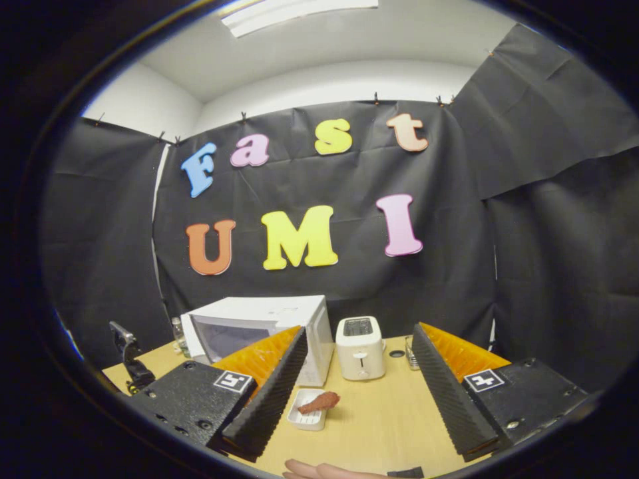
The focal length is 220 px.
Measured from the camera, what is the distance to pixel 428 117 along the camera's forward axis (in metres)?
0.897

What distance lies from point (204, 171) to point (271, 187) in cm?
50.8

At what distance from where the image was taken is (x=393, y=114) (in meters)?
0.954

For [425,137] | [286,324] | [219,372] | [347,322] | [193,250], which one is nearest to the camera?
[219,372]

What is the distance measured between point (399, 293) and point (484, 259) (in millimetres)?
433

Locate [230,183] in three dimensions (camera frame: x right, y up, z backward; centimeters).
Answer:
(-49.8, 34.3, -107.3)

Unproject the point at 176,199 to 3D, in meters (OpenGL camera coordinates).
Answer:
(-0.922, 0.283, -1.116)

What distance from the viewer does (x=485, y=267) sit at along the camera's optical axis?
0.729m

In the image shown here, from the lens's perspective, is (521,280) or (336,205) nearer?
(521,280)

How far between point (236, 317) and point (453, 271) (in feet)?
2.867

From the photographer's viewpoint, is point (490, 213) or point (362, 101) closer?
point (490, 213)

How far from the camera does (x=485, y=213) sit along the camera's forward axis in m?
0.747

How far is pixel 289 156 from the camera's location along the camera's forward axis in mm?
1049

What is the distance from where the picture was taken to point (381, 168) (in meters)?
0.931

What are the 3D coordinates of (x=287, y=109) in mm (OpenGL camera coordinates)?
(-236, 907, -1085)

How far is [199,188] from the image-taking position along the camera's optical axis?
1.104 m

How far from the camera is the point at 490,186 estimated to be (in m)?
0.667

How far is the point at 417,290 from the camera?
2.769ft

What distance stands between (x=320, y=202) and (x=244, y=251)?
46.1 centimetres

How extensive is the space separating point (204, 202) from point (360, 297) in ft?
3.311

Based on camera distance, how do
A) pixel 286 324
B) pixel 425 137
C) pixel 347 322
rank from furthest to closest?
pixel 425 137
pixel 347 322
pixel 286 324

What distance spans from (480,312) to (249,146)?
5.159 ft
